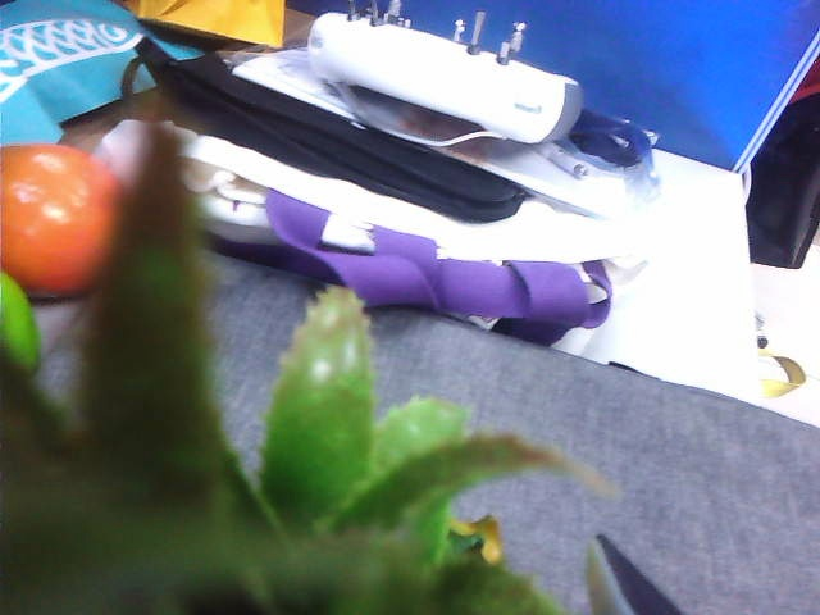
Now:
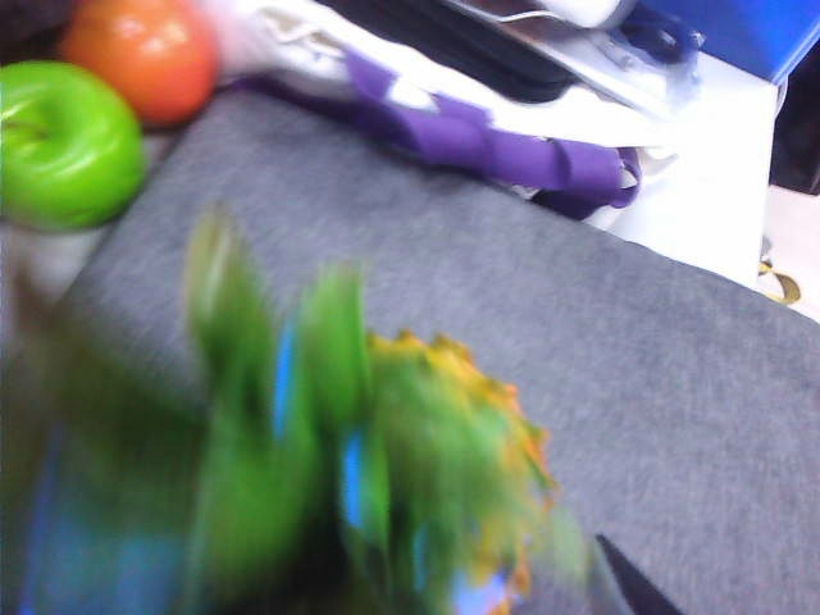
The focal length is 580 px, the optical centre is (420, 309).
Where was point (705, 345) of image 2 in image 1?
[716, 483]
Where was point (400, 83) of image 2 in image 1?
[331, 223]
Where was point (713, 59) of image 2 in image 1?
[669, 155]
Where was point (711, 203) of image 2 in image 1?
[694, 306]
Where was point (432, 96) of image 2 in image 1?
[368, 233]
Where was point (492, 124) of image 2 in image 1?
[437, 255]
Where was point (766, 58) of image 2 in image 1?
[726, 149]
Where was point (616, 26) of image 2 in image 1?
[564, 135]
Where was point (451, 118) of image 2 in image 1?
[388, 255]
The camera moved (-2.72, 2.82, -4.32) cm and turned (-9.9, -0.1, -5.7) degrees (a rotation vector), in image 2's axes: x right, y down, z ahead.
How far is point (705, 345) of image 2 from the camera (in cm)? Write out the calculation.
Match in image 1: (716, 483)
Lens distortion: small
Without the rotation = (716, 483) rotated by (9.9, 0.1, 5.7) degrees = (692, 405)
Shift in y = 405 - 345 = 60 px
Pixels from centre = 405 - 309 = 96 px
Depth = (focal length · move down - pixels from centre · move ahead) / shift = (580 · 2.82 - 96 · (-4.32)) / 60 = (1635.6 - (-414.72)) / 60 = 2050.32 / 60 = 34.2 cm
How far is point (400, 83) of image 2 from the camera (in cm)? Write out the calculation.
Match in image 1: (331, 223)
Lens distortion: small
Without the rotation = (331, 223) rotated by (9.9, 0.1, 5.7) degrees = (343, 108)
Shift in x = 343 - 400 = -57 px
Pixels from centre = 343 - 420 = -77 px
Depth = (focal length · move right - pixels from centre · move ahead) / shift = (580 · (-2.72) - (-77) · (-4.32)) / (-57) = (-1577.6 - 332.64) / (-57) = -1910.24 / (-57) = 33.5 cm
